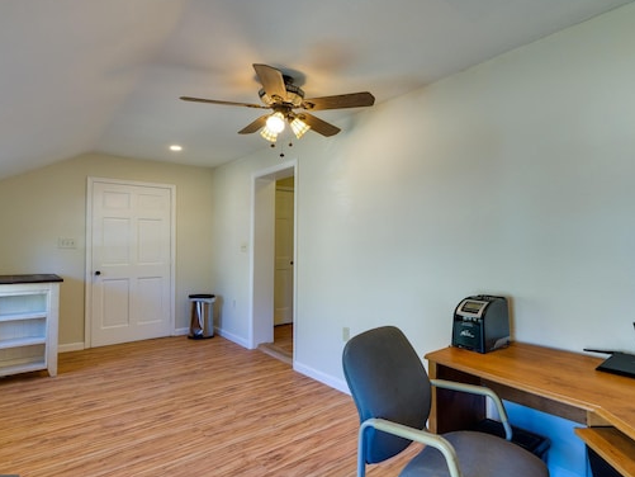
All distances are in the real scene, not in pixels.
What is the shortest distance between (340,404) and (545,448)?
1.54 meters

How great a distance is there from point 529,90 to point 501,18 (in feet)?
1.47

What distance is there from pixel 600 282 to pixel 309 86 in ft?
6.78

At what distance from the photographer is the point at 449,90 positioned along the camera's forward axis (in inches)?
91.7

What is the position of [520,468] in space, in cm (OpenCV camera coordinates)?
(71, 81, 124)

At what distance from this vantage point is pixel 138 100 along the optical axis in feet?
9.26

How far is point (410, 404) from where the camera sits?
1450 mm

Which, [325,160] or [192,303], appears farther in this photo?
[192,303]

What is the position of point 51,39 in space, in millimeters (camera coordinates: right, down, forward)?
(-1142, -856, 1607)

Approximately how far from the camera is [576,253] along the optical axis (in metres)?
1.76

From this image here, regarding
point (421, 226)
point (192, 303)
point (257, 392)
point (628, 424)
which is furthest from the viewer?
point (192, 303)

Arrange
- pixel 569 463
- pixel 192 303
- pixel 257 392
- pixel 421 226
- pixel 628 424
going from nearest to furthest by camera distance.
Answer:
pixel 628 424
pixel 569 463
pixel 421 226
pixel 257 392
pixel 192 303

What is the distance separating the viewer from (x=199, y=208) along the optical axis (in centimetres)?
539

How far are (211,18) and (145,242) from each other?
12.6 ft

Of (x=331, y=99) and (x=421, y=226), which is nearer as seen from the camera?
(x=331, y=99)

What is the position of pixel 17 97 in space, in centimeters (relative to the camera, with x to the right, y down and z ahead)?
(-162, -77, 204)

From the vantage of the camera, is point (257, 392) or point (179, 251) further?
point (179, 251)

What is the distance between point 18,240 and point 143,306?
1537 millimetres

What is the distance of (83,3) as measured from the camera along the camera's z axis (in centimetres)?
144

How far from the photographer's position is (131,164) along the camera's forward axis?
15.9 feet

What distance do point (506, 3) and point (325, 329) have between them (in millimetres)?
2754

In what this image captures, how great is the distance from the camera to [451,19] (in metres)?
1.73

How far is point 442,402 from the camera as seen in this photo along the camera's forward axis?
5.71 feet
